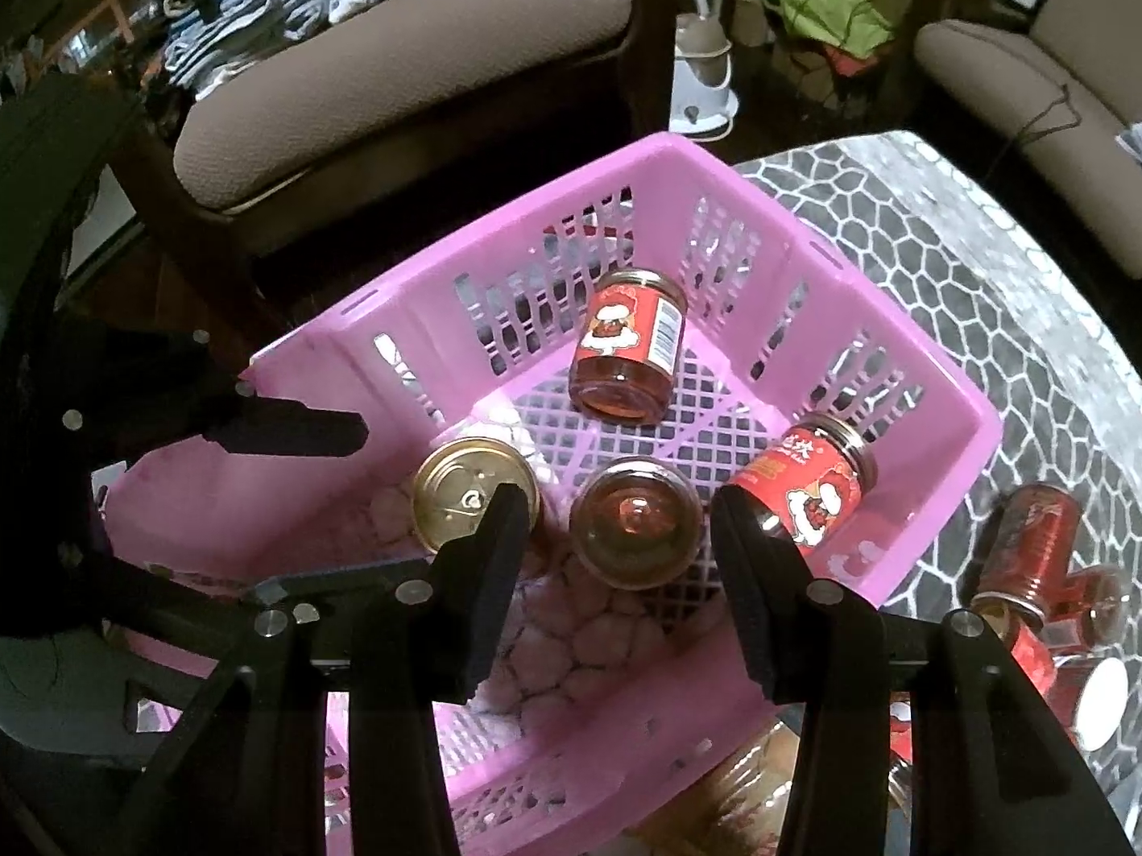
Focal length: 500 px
Input: What's the distance to the jar at <637, 523> from the camera position (m)?
Output: About 0.166 m.
Input: How wide is the jar at <637, 523> from the gripper's point of view (m)?
Output: Looks like 0.048 m.
Input: which of the table at <983, 241> and the pink slatted basket at <975, 419> does the camera see from farther away
Output: My answer is the table.
Input: Checking: how far is the gold-topped can at <468, 491> from my camera right now (m)?
Output: The gold-topped can at <468, 491> sits about 0.171 m away.
Input: Distance between the jar at <637, 523> and the gold-topped can at <468, 491> please
Report lengths in m.
Output: About 0.061 m apart.
